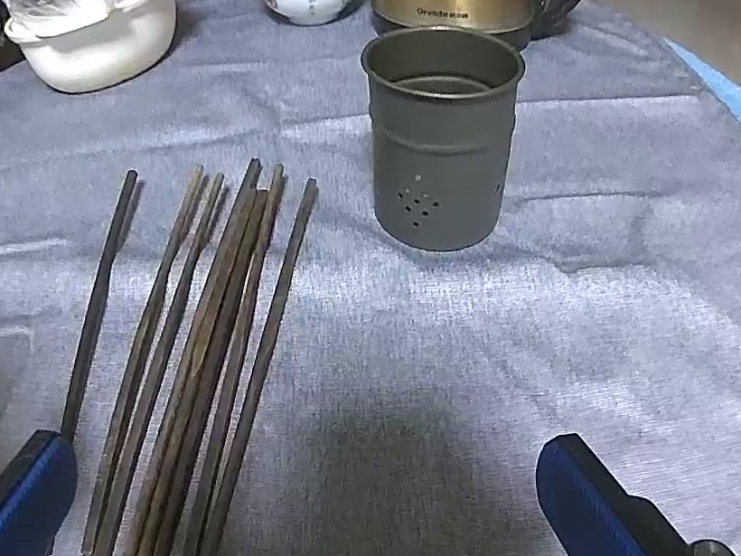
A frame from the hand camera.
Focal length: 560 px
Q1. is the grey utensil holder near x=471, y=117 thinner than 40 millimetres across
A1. no

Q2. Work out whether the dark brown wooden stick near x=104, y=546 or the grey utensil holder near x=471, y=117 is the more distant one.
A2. grey utensil holder

